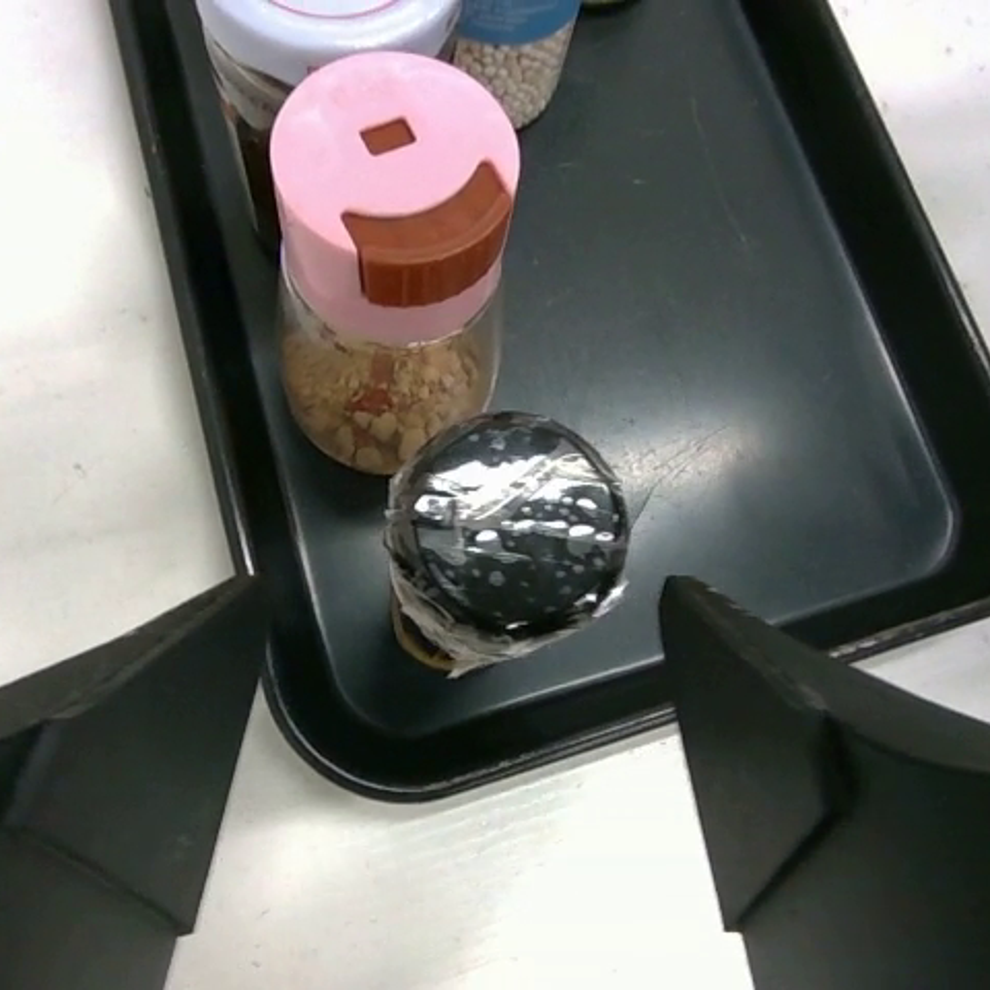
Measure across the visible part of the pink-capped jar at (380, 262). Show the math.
Actual size ≈ 4.4 cm
Edge pixels: (281, 262), (502, 262)
Apparent size = 502 − 281 = 221 px
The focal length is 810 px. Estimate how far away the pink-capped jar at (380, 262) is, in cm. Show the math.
Distance = focal length × actual size ÷ apparent size = 810 × 4.4 ÷ 221 = 16.1 cm
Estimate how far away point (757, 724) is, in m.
0.096
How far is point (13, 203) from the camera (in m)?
0.250
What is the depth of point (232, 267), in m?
0.253
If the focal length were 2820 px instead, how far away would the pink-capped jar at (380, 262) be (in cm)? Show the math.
Distance = focal length × actual size ÷ apparent size = 2820 × 4.4 ÷ 221 = 56.1 cm
